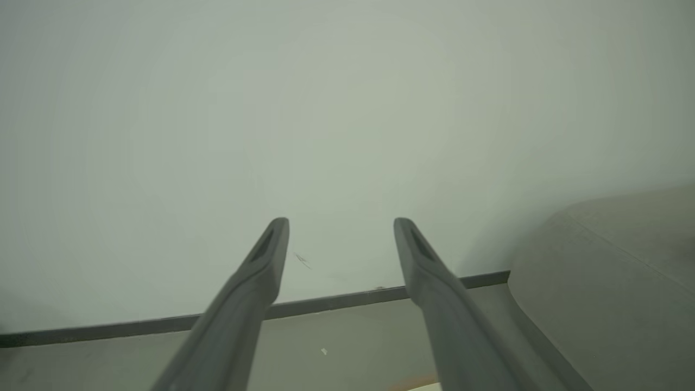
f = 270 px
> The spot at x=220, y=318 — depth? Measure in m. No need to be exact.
0.06 meters
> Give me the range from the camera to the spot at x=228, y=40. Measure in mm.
372 millimeters
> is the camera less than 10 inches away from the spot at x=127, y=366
nope
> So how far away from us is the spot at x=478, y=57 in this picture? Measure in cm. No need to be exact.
44 centimeters
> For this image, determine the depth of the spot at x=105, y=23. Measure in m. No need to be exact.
0.34 meters
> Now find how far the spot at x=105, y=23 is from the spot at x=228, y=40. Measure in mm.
166 millimeters
